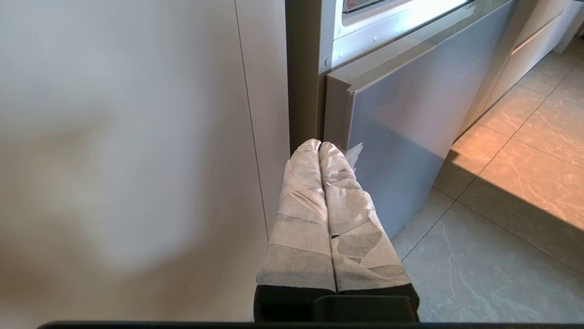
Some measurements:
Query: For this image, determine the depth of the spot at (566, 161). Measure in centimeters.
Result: 136.9 centimeters
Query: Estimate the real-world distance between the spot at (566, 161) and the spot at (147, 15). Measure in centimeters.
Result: 180.1 centimeters
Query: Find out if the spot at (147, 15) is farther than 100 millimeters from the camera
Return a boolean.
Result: True
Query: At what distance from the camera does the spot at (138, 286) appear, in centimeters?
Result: 39.7 centimeters
